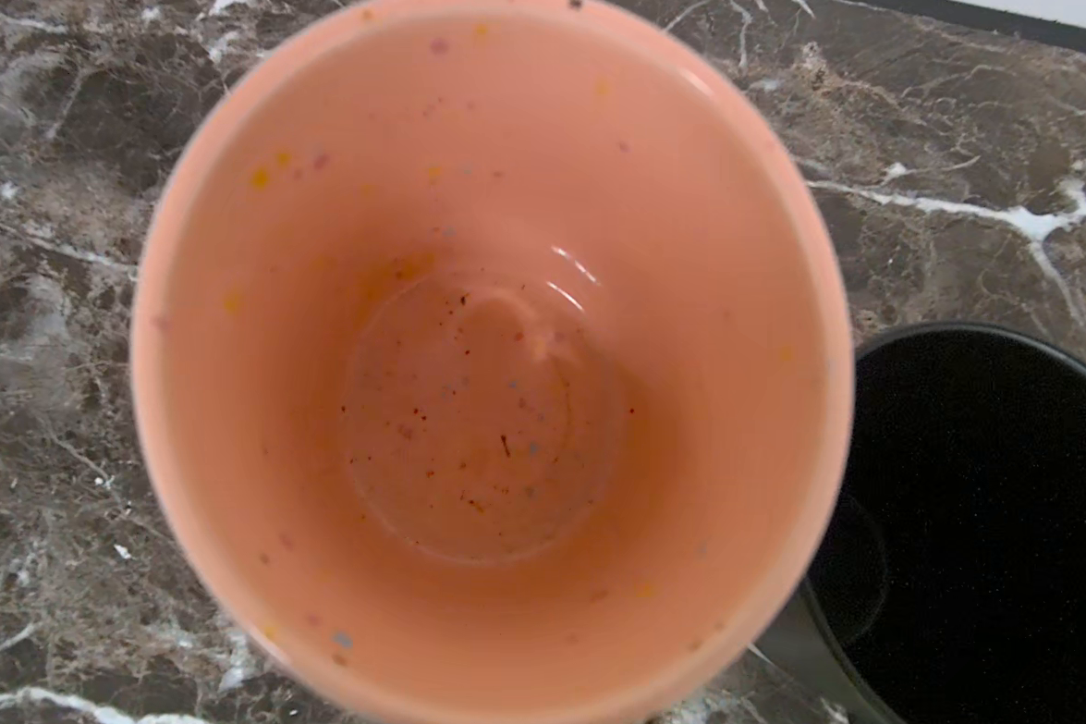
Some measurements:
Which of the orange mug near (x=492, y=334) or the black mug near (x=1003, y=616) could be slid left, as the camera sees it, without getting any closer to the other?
the orange mug
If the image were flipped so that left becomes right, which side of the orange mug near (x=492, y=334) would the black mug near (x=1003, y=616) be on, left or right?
left
